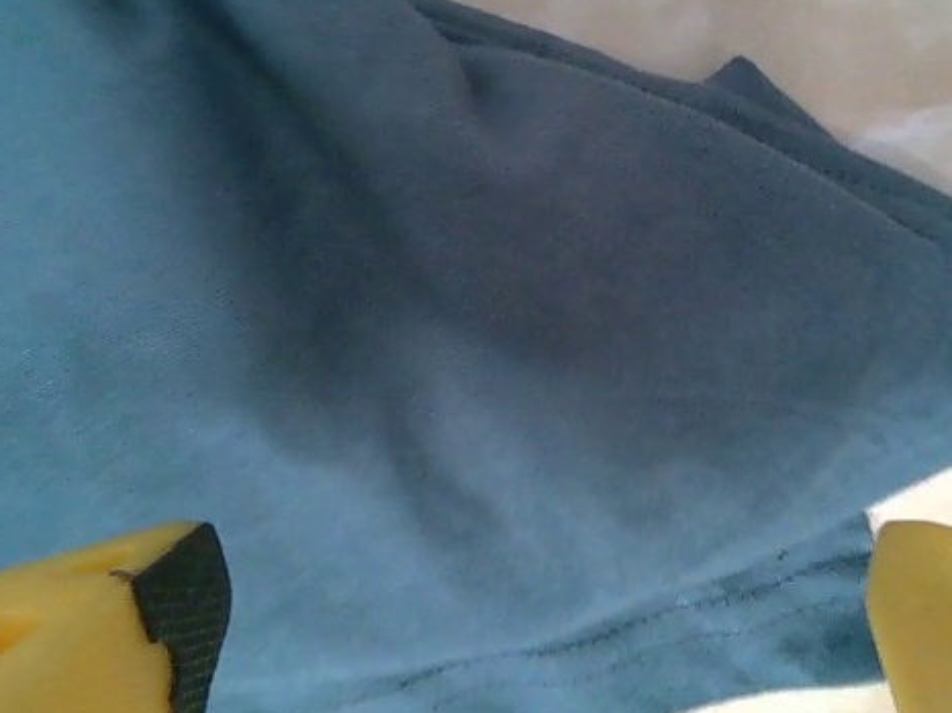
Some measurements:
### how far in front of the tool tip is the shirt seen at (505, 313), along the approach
3.7 cm

